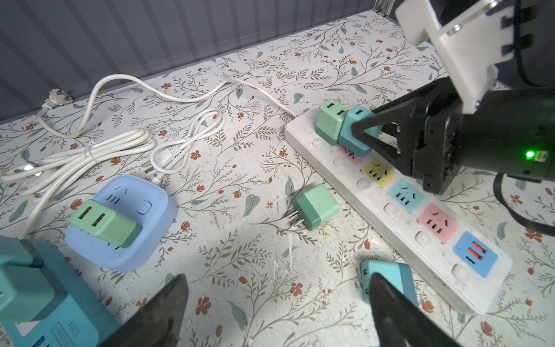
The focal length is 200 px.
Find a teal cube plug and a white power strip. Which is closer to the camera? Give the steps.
Teal cube plug: pixel (332, 110), depth ≈ 25.7 cm
White power strip: pixel (469, 291), depth ≈ 19.4 cm
Depths: 19.4 < 25.7
Answer: white power strip
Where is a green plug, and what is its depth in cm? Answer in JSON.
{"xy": [97, 219], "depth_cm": 18.7}
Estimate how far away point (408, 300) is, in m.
0.075
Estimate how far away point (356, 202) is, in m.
0.252
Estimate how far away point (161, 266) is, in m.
0.236
